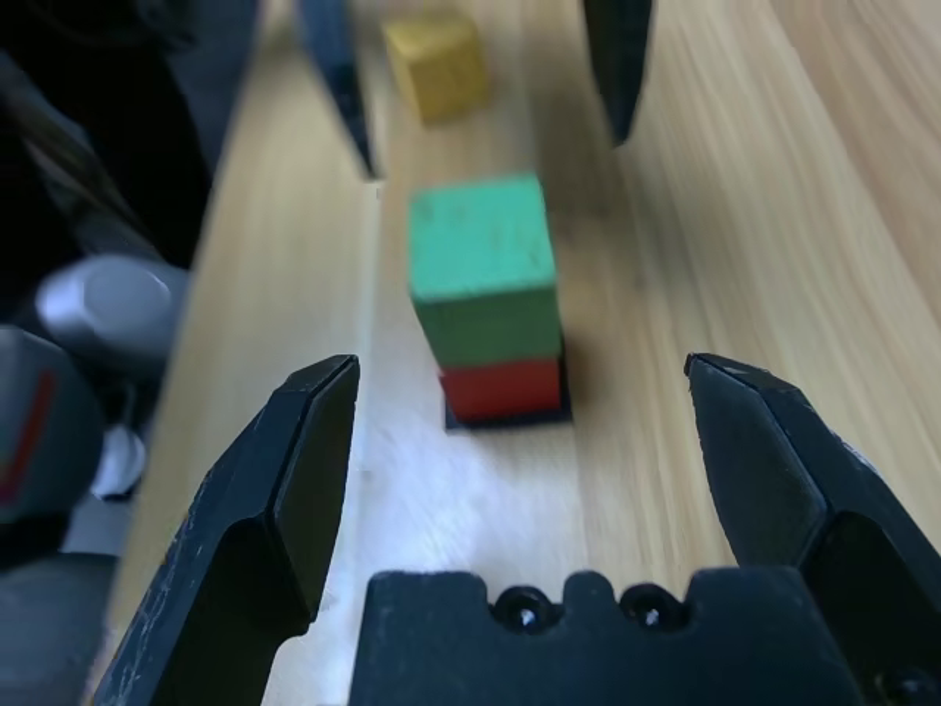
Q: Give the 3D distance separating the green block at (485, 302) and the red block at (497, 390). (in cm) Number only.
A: 4.8
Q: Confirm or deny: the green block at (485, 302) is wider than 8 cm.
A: nope
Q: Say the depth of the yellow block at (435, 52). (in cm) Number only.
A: 28.5
